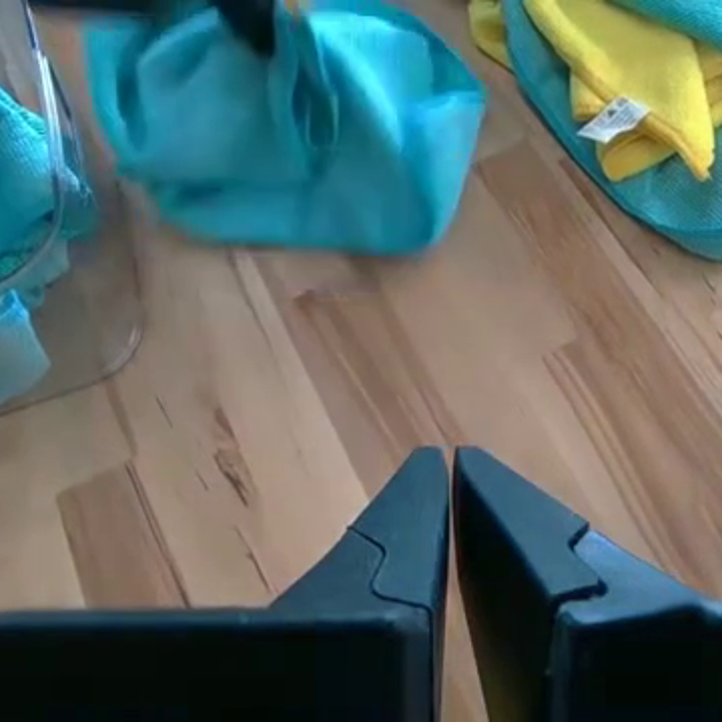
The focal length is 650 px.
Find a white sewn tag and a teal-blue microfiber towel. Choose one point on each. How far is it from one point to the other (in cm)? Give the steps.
White sewn tag: at (624, 113), depth ≈ 32.9 cm
Teal-blue microfiber towel: at (297, 149), depth ≈ 32.7 cm
Gap across the image ≈ 16.6 cm
Depth gap = 32.9 − 32.7 = 0.2 cm
Straight-line distance = √(gap across the image² + depth gap²) = √(16.6² + 0.2²) = 16.6 cm
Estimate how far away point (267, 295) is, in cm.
34.2
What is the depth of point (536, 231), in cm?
34.7
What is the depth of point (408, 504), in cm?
8.2
